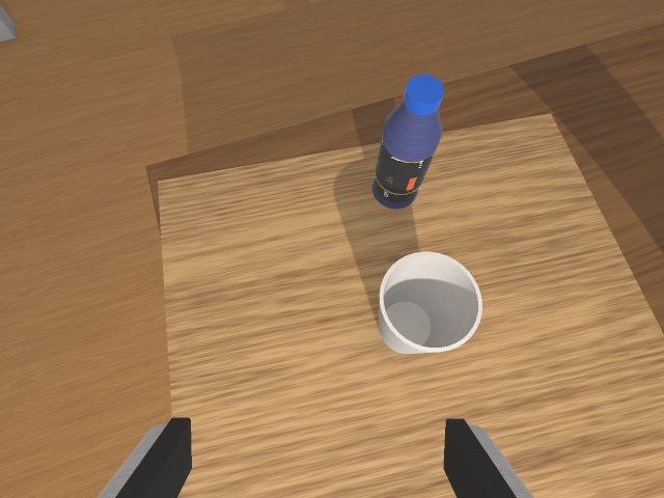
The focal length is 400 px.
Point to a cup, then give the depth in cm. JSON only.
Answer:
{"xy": [427, 304], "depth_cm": 39.1}

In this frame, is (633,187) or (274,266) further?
(633,187)

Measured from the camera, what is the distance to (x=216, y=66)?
1353mm

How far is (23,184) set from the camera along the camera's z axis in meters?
1.180

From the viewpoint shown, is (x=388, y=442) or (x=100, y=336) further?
(x=100, y=336)

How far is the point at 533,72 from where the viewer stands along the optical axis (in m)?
0.530

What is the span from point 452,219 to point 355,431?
0.243m

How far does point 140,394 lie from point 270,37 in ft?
3.936

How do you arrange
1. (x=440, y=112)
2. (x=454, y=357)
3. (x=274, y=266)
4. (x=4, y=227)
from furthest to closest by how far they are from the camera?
(x=4, y=227)
(x=440, y=112)
(x=274, y=266)
(x=454, y=357)

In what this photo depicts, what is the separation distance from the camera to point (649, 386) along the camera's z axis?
0.384 metres

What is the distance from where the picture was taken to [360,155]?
47.7 cm

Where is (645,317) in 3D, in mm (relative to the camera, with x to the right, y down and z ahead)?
(319, 70, 408)

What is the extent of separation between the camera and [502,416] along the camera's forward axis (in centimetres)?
37.3

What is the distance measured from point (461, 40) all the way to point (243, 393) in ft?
4.753

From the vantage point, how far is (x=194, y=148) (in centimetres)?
123.1

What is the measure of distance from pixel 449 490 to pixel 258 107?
3.944 ft

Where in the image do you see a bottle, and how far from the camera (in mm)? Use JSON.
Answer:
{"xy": [409, 143], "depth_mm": 346}

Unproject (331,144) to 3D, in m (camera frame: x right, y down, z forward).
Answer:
(-0.001, -0.126, 0.484)

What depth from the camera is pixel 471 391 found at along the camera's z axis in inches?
14.97
